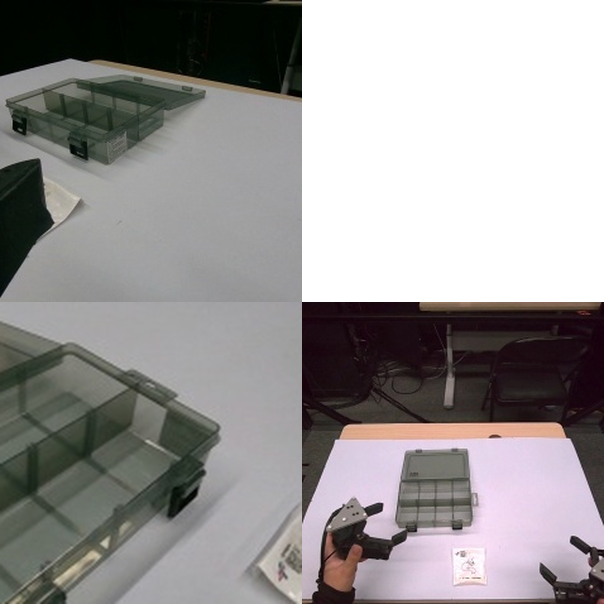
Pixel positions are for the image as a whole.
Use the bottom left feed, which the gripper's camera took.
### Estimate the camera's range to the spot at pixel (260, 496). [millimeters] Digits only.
312

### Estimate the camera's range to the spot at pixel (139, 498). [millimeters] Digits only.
238

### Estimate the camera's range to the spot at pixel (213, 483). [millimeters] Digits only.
312

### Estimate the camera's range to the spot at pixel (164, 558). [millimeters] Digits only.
259

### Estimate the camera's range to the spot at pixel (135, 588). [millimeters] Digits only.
241

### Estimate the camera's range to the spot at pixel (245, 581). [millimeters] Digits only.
258

